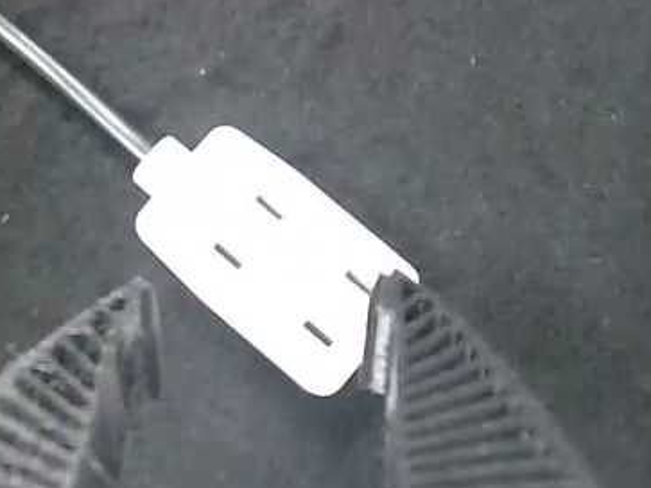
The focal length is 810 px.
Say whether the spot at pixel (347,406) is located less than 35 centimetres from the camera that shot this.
Yes.
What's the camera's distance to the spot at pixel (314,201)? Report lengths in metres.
0.148 metres, roughly.
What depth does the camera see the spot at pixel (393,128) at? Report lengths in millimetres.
About 172 millimetres from the camera.
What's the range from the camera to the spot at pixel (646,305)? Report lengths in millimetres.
That's 174 millimetres.
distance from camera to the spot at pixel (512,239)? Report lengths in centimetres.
That's 17.2 centimetres.
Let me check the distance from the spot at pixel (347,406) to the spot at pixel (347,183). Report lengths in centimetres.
About 4.5 centimetres apart.
